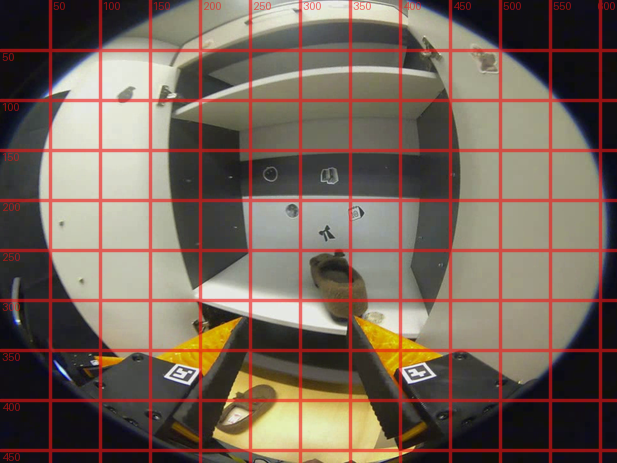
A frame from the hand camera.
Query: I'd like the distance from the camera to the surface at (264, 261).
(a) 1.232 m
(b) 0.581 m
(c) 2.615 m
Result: b
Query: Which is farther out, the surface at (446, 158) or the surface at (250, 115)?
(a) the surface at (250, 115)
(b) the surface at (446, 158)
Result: a
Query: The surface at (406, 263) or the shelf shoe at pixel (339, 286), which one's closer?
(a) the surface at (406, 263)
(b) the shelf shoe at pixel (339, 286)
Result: b
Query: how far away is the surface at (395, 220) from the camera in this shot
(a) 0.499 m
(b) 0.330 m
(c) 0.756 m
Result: a
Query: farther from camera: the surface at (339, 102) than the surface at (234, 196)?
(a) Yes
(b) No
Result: b
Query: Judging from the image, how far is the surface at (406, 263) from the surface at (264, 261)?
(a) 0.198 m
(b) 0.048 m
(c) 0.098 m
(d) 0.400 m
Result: d
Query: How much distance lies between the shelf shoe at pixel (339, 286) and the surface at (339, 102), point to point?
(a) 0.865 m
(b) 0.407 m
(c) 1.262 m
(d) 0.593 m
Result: b
